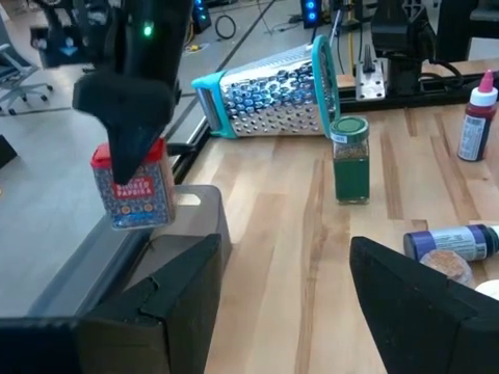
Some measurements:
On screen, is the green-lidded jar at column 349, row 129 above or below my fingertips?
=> above
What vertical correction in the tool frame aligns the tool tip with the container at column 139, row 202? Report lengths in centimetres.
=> down by 6.6 cm
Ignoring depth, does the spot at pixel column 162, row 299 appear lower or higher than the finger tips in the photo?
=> lower
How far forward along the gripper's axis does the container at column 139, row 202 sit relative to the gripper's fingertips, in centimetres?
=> 20.6 cm
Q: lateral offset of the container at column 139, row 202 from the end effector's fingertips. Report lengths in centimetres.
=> left by 12.4 cm
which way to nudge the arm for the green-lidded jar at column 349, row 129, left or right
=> right
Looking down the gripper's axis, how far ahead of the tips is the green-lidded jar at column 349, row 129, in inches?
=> 11.3 in
